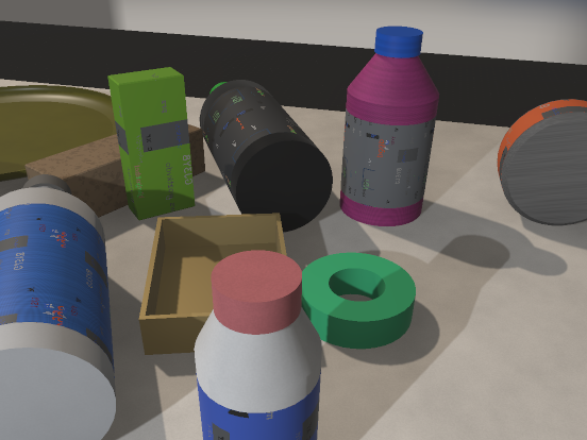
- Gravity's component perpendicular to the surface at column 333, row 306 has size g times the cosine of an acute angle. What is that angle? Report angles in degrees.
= 0
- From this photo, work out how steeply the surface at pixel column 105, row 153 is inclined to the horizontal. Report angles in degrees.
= 0
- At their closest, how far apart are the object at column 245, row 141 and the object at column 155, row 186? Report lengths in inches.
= 0.8
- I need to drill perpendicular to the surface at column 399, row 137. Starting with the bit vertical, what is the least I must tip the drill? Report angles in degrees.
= 90
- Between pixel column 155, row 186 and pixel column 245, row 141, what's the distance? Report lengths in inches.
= 2.9
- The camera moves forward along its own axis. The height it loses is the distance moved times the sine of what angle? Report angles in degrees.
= 30
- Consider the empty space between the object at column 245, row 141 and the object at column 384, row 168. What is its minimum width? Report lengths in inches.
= 0.6
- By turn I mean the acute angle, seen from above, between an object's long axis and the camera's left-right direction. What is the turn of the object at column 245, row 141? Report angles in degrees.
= 72
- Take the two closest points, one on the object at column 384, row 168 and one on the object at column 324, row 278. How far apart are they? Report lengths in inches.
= 2.7
